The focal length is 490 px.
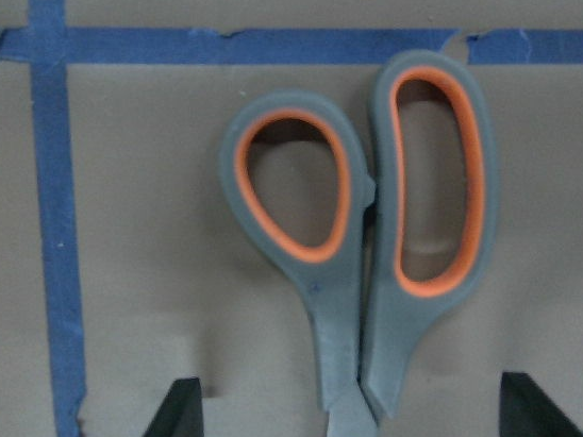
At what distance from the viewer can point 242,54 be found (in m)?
0.14

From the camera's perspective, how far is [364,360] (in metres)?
0.15

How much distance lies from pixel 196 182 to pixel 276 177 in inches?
0.91

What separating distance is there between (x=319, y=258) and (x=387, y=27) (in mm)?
69

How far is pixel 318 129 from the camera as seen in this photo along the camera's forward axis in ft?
0.47

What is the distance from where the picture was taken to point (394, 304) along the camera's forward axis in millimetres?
144

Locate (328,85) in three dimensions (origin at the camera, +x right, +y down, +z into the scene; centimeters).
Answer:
(1.1, -3.8, 14.2)

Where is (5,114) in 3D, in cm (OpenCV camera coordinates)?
(-8.0, -2.9, 14.0)

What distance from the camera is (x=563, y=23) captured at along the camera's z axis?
0.14 m

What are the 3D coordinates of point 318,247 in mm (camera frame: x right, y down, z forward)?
(8, 8, 144)

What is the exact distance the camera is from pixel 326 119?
14.1 centimetres

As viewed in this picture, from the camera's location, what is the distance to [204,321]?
0.15 metres

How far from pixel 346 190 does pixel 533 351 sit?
8.0 centimetres

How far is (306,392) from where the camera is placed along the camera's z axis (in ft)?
0.50

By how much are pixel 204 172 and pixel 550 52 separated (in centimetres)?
10.7

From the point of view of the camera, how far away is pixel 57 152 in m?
0.14

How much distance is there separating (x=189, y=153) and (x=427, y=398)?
0.10 meters

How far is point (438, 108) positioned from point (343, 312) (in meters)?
0.07
